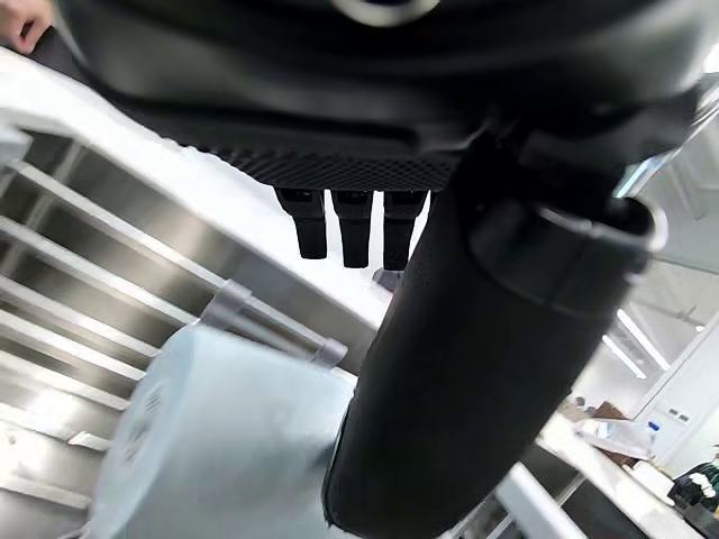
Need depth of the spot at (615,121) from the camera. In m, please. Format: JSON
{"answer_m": 0.044}
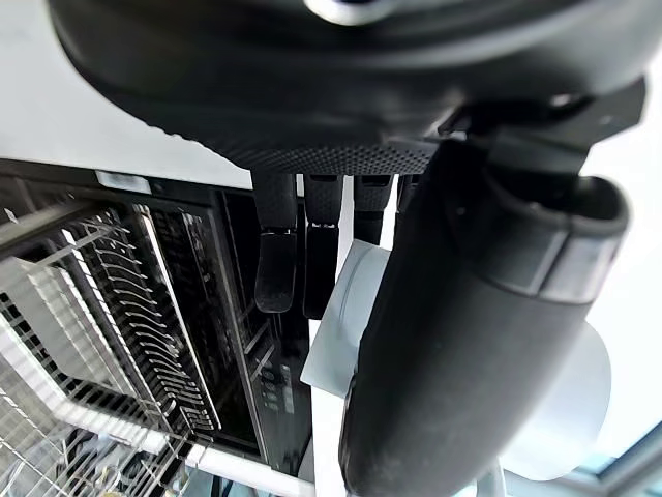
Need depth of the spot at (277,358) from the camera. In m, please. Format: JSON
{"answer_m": 0.420}
